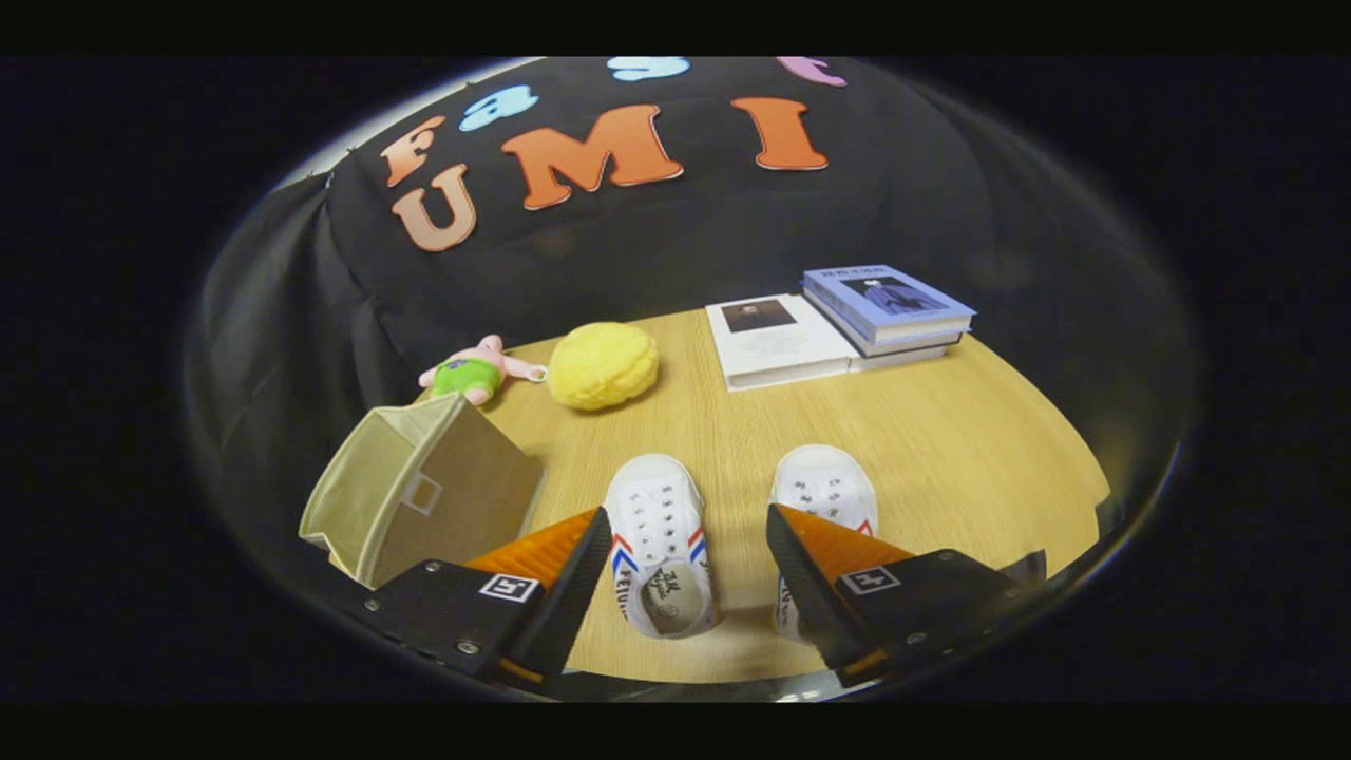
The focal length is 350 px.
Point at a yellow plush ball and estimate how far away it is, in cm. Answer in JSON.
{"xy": [603, 365], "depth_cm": 40.8}
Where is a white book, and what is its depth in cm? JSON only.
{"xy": [781, 346], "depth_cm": 46.6}
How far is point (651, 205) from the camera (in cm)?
63.0
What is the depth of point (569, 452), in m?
0.40
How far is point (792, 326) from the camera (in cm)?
51.2
